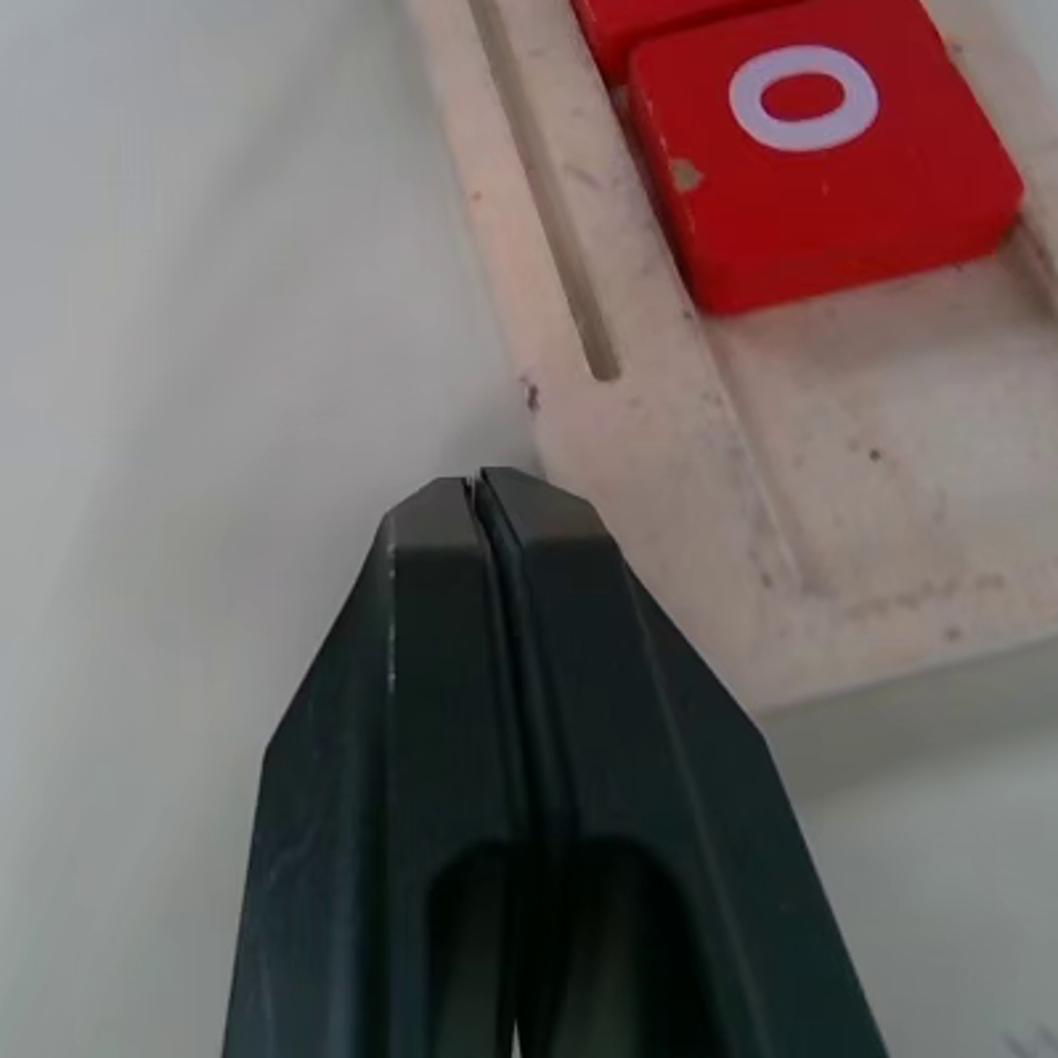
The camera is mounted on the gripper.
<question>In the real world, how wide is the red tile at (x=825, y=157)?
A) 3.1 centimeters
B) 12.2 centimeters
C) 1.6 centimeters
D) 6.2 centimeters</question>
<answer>A) 3.1 centimeters</answer>
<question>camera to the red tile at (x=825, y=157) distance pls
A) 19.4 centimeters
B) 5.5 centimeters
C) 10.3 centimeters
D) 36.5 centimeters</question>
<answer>C) 10.3 centimeters</answer>
